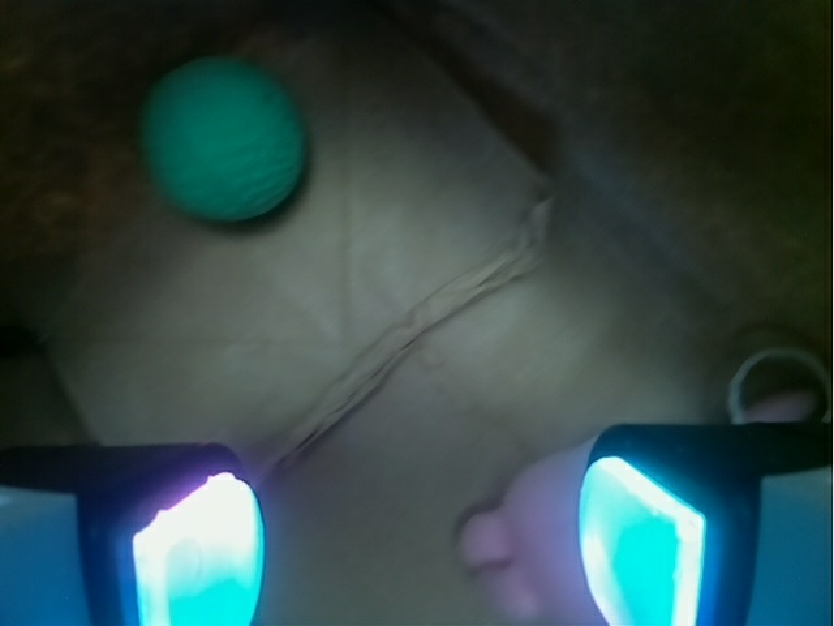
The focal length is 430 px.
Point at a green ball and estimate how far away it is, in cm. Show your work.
Position in the image: (222, 124)
Endpoints: (223, 58), (223, 221)
Size in the image = 221 − 58 = 163 px
Physical size ≈ 4.1 cm
Distance from the camera = focal length × physical size / size in the image = 430 × 4.1 / 163 = 10.8 cm
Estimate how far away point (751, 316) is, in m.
0.11
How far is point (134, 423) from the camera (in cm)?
12.9
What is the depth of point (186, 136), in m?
0.10
